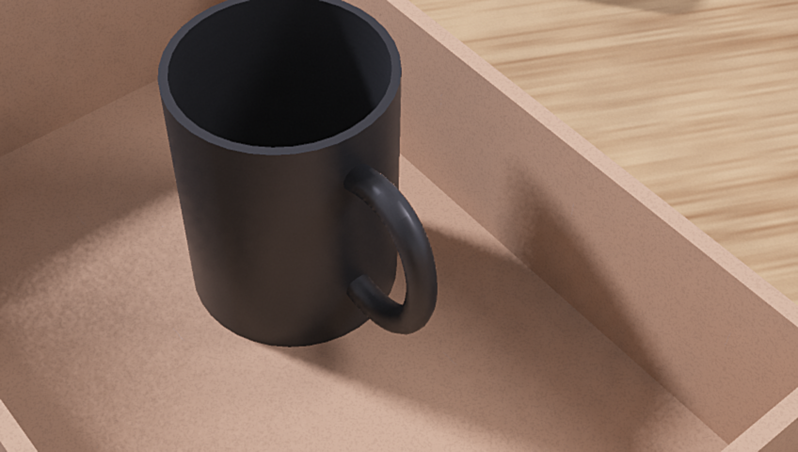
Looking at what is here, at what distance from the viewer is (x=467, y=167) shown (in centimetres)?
45.2

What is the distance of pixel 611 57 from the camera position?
21.05 inches

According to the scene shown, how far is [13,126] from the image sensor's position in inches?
18.87

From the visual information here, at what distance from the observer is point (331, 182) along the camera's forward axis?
0.37 meters

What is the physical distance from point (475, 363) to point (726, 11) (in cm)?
23.3

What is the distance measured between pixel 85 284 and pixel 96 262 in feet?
0.04

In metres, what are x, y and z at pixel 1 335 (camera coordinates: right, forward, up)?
(-0.140, 0.428, -0.039)

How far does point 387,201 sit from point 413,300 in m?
0.03

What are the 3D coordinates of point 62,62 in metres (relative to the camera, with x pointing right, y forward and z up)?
(-0.132, 0.476, 0.064)

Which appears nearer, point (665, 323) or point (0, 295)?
point (665, 323)

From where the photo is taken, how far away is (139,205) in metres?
0.47

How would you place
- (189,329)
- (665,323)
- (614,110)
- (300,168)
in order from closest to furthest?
(300,168)
(665,323)
(189,329)
(614,110)

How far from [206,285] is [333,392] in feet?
0.19

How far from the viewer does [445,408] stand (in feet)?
1.35

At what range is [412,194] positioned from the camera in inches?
18.70

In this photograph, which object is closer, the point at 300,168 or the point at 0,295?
the point at 300,168

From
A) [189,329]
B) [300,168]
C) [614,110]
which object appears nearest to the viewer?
[300,168]

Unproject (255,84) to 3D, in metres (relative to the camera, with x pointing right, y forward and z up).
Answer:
(-0.050, 0.427, 0.050)

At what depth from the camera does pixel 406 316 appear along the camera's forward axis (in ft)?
1.26

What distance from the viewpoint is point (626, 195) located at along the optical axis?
38.2 centimetres

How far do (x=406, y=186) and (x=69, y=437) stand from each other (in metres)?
0.16

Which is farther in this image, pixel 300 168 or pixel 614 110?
pixel 614 110

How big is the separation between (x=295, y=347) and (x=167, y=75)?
109 mm
